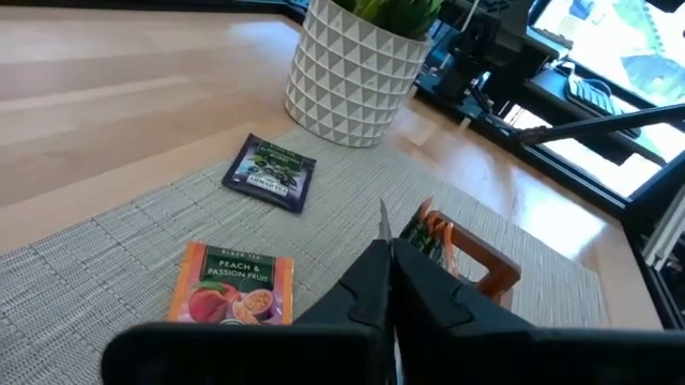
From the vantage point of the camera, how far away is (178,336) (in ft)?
0.110

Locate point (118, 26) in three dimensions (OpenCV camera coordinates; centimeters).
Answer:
(-25.8, -19.3, 38.8)

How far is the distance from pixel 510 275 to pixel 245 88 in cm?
33.3

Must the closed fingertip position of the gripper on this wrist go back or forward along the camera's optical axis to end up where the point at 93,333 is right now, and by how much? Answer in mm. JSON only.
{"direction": "forward", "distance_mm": 45}

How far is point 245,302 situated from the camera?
0.629ft

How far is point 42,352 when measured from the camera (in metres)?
0.142

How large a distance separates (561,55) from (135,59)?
2.992 ft

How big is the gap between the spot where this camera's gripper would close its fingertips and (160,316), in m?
0.126

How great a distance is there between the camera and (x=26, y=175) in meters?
0.201

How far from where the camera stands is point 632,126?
1.686ft

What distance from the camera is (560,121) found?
0.843 m

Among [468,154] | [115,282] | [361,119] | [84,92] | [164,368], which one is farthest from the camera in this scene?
[468,154]

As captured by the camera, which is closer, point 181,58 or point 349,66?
point 349,66

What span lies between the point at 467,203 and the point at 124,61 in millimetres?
389

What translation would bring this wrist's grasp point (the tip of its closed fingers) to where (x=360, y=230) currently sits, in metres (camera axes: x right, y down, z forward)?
(0.002, 0.009, 0.176)

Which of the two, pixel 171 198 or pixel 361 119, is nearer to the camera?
pixel 171 198

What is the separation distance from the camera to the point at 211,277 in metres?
0.194

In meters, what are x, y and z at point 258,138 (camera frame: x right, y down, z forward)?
(-0.080, -0.053, 0.317)

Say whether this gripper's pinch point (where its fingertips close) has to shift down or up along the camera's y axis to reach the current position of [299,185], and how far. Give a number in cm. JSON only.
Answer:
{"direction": "up", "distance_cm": 2.8}

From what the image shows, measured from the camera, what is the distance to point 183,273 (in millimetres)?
189

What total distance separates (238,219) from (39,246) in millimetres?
105

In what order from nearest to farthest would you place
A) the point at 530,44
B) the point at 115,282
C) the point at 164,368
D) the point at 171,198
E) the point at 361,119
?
1. the point at 164,368
2. the point at 115,282
3. the point at 171,198
4. the point at 361,119
5. the point at 530,44

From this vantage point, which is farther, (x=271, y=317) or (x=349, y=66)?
(x=349, y=66)

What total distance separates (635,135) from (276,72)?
2.671 ft

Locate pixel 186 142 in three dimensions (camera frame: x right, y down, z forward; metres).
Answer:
(-0.130, -0.044, 0.283)

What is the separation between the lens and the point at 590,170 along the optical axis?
25.74 inches

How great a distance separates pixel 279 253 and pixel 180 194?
0.080 meters
